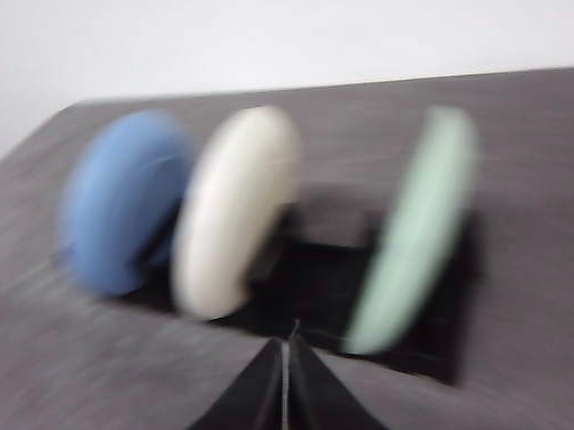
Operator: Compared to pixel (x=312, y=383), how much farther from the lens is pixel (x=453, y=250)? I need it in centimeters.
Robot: About 29.6 centimetres further away.
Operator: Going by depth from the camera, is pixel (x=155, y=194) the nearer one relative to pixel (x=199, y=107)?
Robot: yes
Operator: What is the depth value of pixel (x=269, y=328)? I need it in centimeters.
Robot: Depth: 46.1 centimetres.
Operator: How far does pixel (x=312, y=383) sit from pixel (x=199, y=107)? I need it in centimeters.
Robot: 84.3 centimetres or so.
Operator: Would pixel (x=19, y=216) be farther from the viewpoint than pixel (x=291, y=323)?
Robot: yes
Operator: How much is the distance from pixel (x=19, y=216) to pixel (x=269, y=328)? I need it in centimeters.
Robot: Somewhere around 51.6 centimetres.
